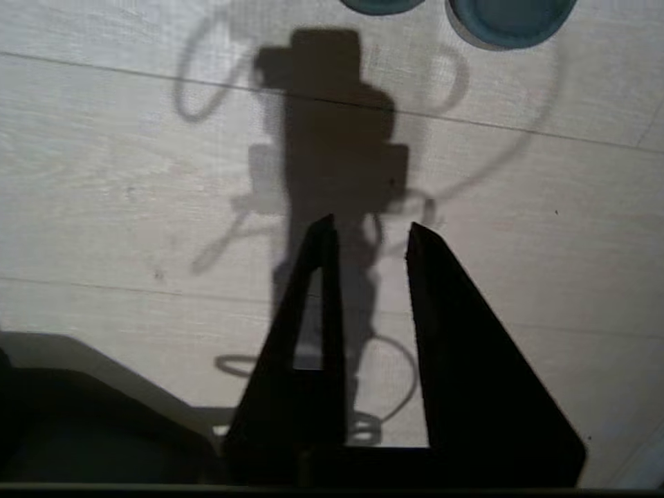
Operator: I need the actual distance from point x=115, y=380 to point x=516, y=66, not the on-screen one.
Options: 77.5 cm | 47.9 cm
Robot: 47.9 cm
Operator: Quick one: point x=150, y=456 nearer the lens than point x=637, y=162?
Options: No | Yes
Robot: No
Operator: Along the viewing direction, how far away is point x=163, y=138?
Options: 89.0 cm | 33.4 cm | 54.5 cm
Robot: 33.4 cm
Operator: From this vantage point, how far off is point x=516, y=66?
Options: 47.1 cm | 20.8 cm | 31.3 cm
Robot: 31.3 cm
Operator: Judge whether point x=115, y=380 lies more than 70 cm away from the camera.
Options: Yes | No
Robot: No
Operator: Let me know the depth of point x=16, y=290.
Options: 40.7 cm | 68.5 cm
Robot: 40.7 cm
